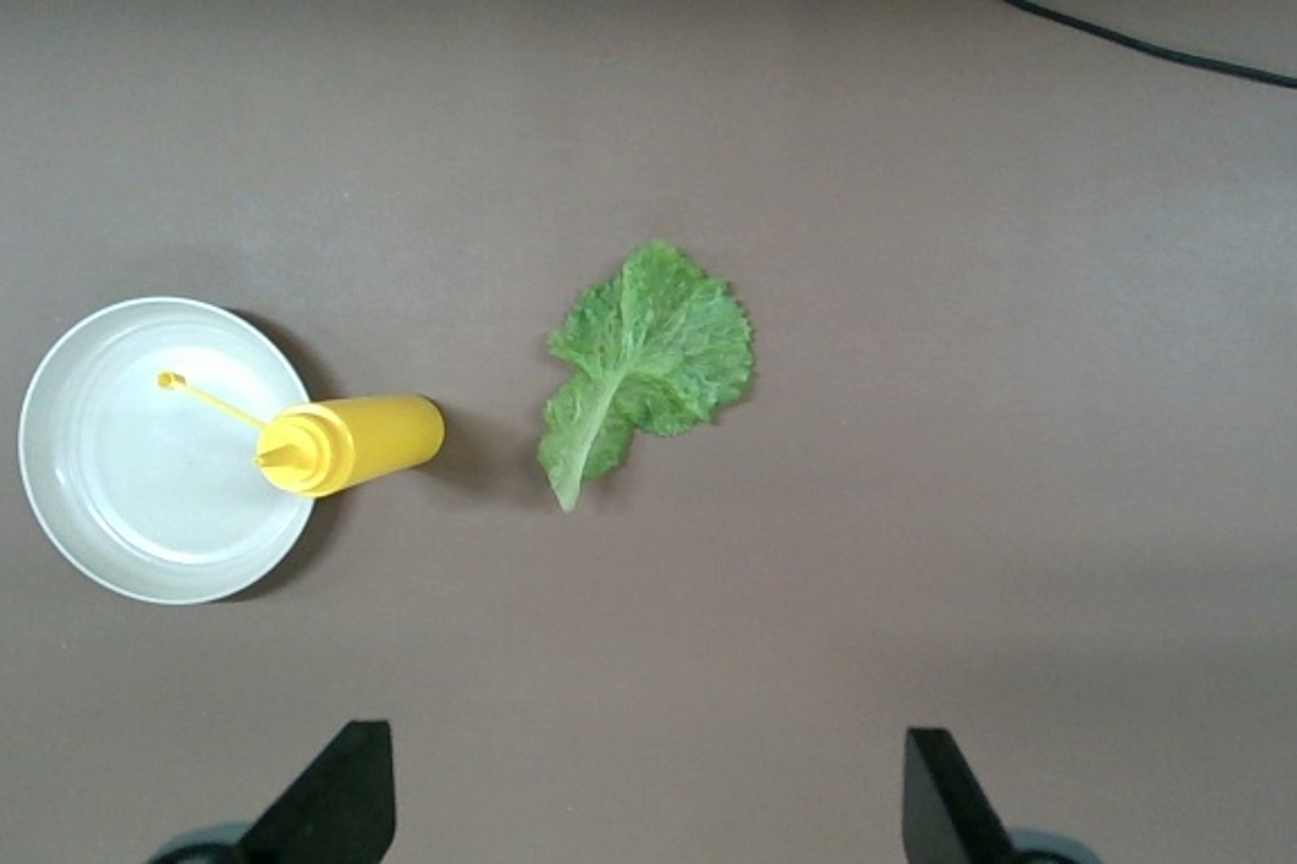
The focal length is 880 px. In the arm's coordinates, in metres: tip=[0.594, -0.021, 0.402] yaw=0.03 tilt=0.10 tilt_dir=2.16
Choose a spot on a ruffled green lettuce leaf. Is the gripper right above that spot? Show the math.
Ruffled green lettuce leaf: pixel (646, 368)
Going straight down, the gripper lands at: (725, 501)
Gap right in the picture ~ -0.047 m
Gap up in the picture ~ 0.085 m
Picture right, in the arm's axes = (cos(yaw), sin(yaw)) = (cos(0.03), sin(0.03)) = (1.000, 0.030)
Picture up, in the arm's axes = (-sin(yaw), cos(yaw)) = (-0.030, 1.000)
Move = gap right * picture right + gap up * picture up = -0.047 * (1.000, 0.030) + 0.085 * (-0.030, 1.000) = (-0.050, 0.084) m
Goal = tip + move = (0.594, -0.021) + (-0.050, 0.084) = (0.544, 0.063) m
Length of the move = sqrt((-0.050)**2 + 0.084**2) = 0.098 m
Lined up (within 0.02 m)? 0.098 >= 0.02, so no
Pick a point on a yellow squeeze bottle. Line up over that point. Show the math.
Yellow squeeze bottle: pixel (359, 443)
Going straight down, the gripper lands at: (725, 501)
Gap right in the picture ~ -0.185 m
Gap up in the picture ~ 0.047 m
Picture right, in the arm's axes = (cos(yaw), sin(yaw)) = (cos(0.03), sin(0.03)) = (1.000, 0.030)
Picture up, in the arm's axes = (-sin(yaw), cos(yaw)) = (-0.030, 1.000)
Move = gap right * picture right + gap up * picture up = -0.185 * (1.000, 0.030) + 0.047 * (-0.030, 1.000) = (-0.186, 0.041) m
Goal = tip + move = (0.594, -0.021) + (-0.186, 0.041) = (0.408, 0.020) m
Length of the move = sqrt((-0.186)**2 + 0.041**2) = 0.190 m
Lined up already (within 0.02 m)? 0.190 >= 0.02, so no
